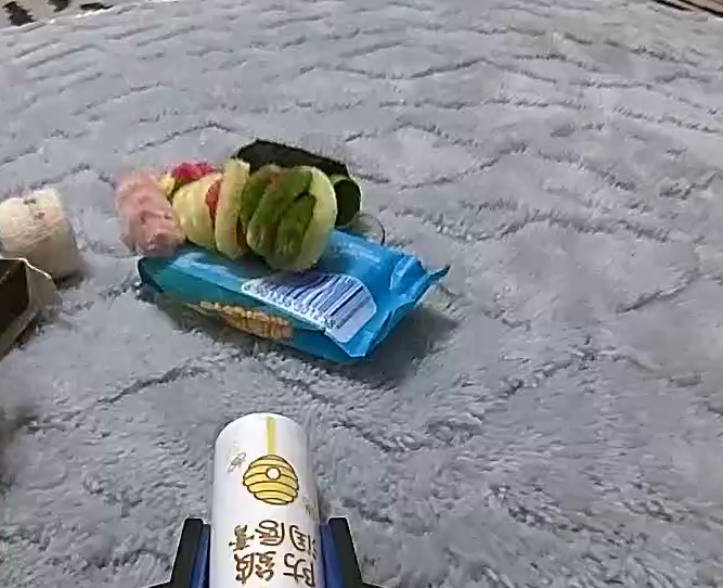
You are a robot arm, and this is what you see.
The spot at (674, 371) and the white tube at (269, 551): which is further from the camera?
the spot at (674, 371)
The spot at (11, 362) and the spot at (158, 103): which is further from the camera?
the spot at (158, 103)
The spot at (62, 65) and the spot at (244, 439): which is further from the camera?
the spot at (62, 65)
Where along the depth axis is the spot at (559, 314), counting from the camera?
approx. 18.9 cm
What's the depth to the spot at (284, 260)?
approx. 17.9 cm
